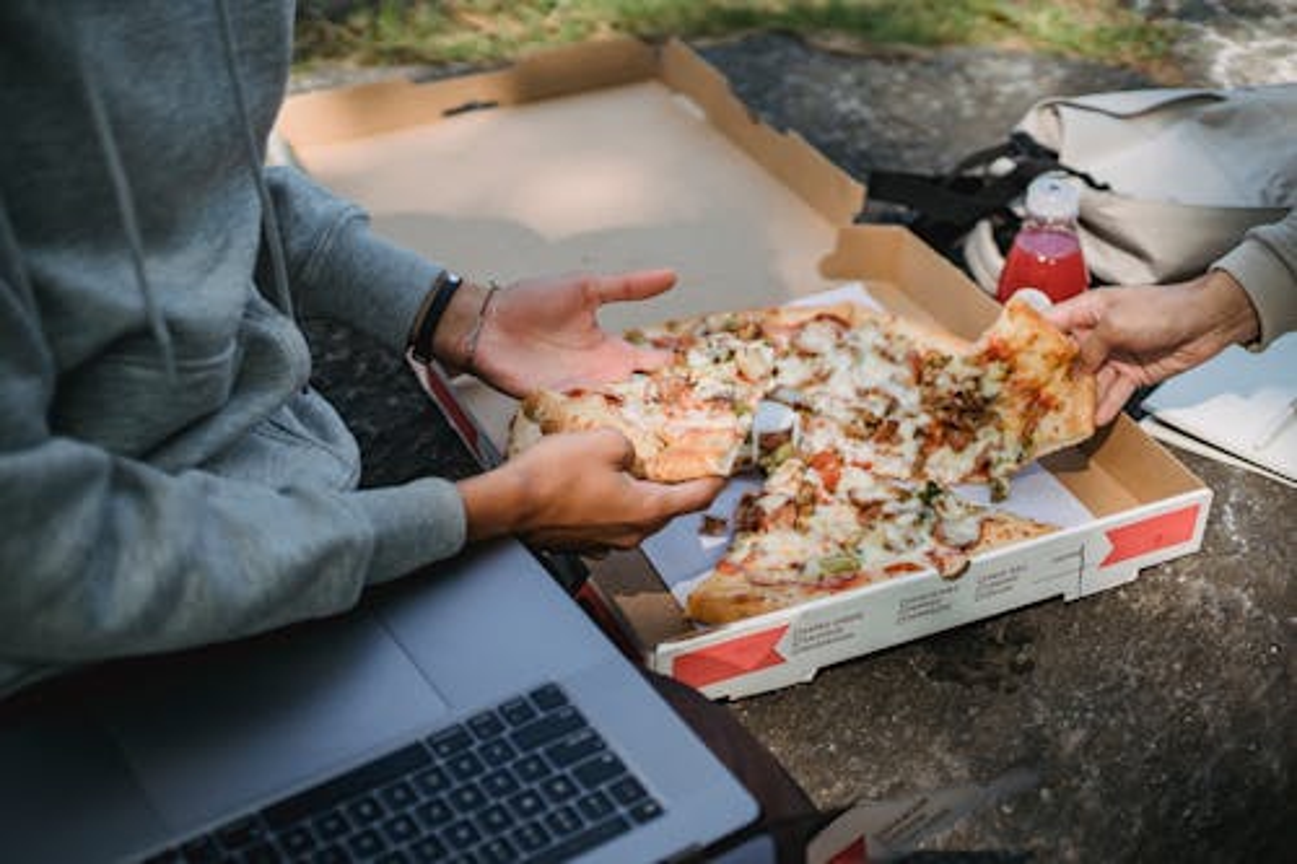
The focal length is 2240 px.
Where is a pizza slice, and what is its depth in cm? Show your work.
Location: (841, 538)
Endpoints: (693, 587), (1049, 525)
Apparent size = sqrt((1049 - 693)^2 + (587 - 525)^2) = 361 px
Real size ≈ 20.1 cm
Distance = focal length * real size / apparent size = 2240 * 20.1 / 361 = 124.7 cm
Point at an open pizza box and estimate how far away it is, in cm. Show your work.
Location: (730, 250)
Endpoints: (356, 86), (1088, 592)
Apparent size = sqrt((1088 - 356)^2 + (592 - 86)^2) = 890 px
Real size ≈ 61.9 cm
Distance = focal length * real size / apparent size = 2240 * 61.9 / 890 = 155.8 cm
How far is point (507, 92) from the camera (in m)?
1.71
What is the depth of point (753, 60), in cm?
192.5
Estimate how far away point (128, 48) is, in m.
0.97
